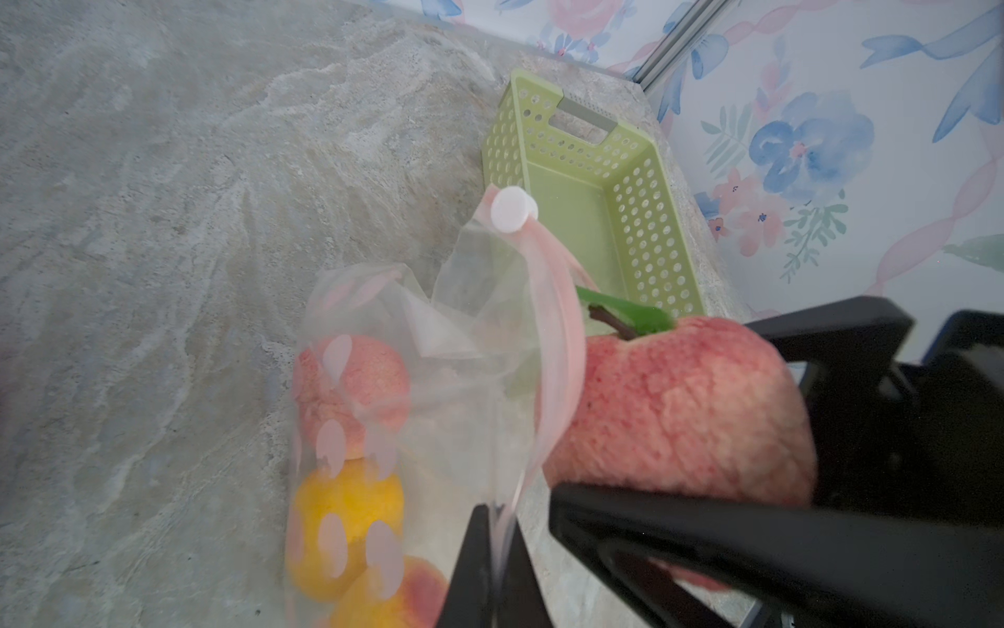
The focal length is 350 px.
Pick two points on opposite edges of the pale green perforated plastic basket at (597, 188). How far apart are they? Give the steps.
Physical span ≈ 26.4 cm
Opposite edges: (502, 99), (694, 277)
Span in pixels = √((694 − 502)² + (277 − 99)²) = 262 px
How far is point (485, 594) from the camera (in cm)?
6.5
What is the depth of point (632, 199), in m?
0.446
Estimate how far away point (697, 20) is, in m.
0.603
